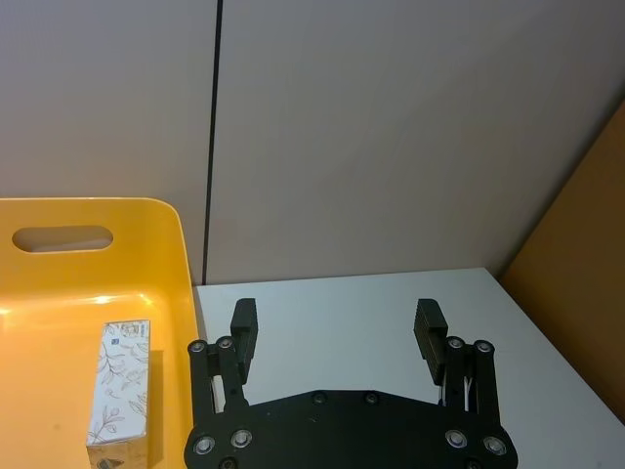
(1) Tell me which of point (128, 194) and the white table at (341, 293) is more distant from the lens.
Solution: white table at (341, 293)
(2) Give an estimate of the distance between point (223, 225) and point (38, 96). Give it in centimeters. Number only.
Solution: 18.7
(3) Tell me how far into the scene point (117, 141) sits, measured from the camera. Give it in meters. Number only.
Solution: 0.318
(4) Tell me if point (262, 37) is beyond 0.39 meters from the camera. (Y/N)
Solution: N
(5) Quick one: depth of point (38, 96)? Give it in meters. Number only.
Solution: 0.280
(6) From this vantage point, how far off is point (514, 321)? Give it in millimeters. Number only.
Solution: 510
